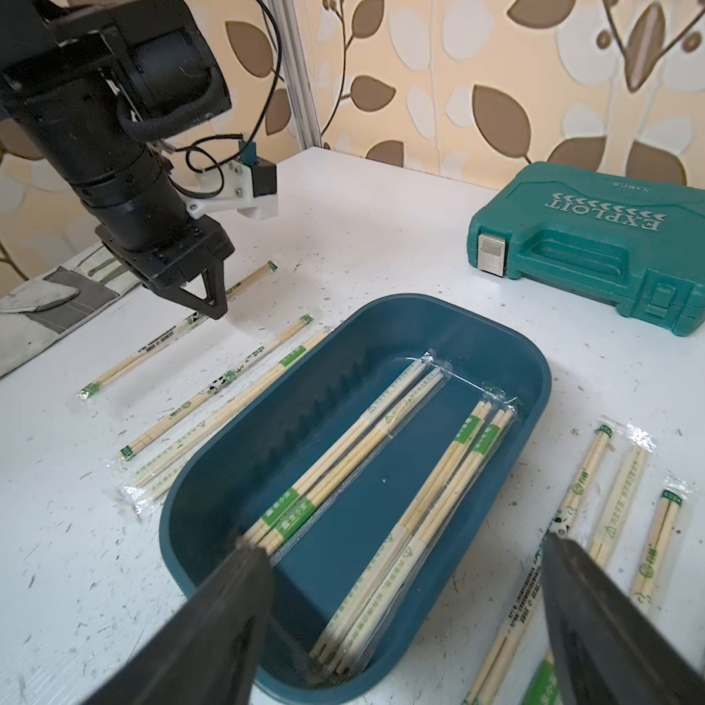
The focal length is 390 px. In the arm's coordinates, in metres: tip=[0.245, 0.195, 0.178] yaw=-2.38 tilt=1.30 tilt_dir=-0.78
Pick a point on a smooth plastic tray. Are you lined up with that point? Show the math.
Smooth plastic tray: at (257, 456)
Going straight down, the gripper lands at: (429, 703)
Gap right in the image ≈ -0.119 m
Gap up in the image ≈ 0.127 m
Image right, in the arm's axes = (cos(yaw), sin(yaw)) = (cos(-2.38), sin(-2.38)) = (-0.724, -0.690)
Image up, in the arm's axes = (-sin(yaw), cos(yaw)) = (0.690, -0.724)
Move = gap right * image right + gap up * image up = -0.119 * (-0.724, -0.690) + 0.127 * (0.690, -0.724) = (0.174, -0.010) m
Target = tip + move = (0.245, 0.195) + (0.174, -0.010) = (0.419, 0.185) m
Length of the move = sqrt(0.174^2 + (-0.010)^2) = 0.174 m
Lined up (within 0.02 m)? 0.174 >= 0.02, so no
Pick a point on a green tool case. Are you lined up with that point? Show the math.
Green tool case: at (621, 241)
Going straight down, the gripper lands at: (429, 703)
Gap right in the image ≈ 0.207 m
Gap up in the image ≈ 0.322 m
Image right, in the arm's axes = (cos(yaw), sin(yaw)) = (cos(-2.38), sin(-2.38)) = (-0.724, -0.690)
Image up, in the arm's axes = (-sin(yaw), cos(yaw)) = (0.690, -0.724)
Move = gap right * image right + gap up * image up = 0.207 * (-0.724, -0.690) + 0.322 * (0.690, -0.724) = (0.072, -0.376) m
Target = tip + move = (0.245, 0.195) + (0.072, -0.376) = (0.317, -0.181) m
Length of the move = sqrt(0.072^2 + (-0.376)^2) = 0.383 m
Lined up (within 0.02 m)? 0.383 >= 0.02, so no
